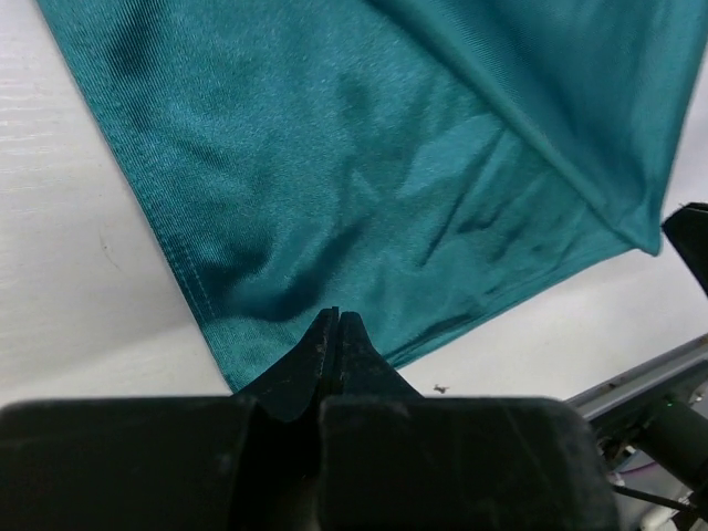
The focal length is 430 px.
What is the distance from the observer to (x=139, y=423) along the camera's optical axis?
3.2 centimetres

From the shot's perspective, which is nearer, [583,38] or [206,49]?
[206,49]

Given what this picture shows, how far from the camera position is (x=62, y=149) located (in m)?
0.110

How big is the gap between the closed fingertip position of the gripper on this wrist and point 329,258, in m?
0.027

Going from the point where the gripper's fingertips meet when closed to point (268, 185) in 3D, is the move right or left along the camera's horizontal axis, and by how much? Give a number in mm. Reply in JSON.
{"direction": "left", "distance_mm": 23}

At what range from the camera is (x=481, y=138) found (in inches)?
6.79

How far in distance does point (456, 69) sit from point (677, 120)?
148mm

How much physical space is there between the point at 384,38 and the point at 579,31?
0.087m

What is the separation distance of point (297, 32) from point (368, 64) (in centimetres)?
2.6

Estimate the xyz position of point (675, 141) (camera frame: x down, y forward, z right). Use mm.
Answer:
(-69, 228, 169)

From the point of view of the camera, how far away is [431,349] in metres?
0.218

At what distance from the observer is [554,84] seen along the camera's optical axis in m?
0.175

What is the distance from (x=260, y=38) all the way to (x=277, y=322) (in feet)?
0.318

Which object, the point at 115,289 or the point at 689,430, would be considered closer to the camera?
the point at 115,289

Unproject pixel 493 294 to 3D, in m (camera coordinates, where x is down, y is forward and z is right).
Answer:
(0.012, 0.224, 0.071)

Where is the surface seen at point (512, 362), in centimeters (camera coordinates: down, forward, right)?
(5.6, 26.9, 9.7)

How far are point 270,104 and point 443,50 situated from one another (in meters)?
0.061

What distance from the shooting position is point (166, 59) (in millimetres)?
110

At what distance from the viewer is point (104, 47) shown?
103mm

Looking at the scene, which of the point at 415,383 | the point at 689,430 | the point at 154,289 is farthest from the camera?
the point at 689,430

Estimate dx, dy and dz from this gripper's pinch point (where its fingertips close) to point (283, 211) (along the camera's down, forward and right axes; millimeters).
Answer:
(-37, -2, -19)

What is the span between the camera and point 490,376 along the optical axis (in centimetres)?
26.4

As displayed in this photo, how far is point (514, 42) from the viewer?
0.155 metres

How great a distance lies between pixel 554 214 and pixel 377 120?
0.383ft

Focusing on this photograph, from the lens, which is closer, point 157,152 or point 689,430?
point 157,152

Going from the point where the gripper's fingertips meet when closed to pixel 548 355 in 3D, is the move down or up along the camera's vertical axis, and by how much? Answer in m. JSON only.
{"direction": "down", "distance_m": 0.040}

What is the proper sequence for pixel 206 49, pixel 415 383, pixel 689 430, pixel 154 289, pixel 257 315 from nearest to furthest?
pixel 206 49 < pixel 154 289 < pixel 257 315 < pixel 415 383 < pixel 689 430
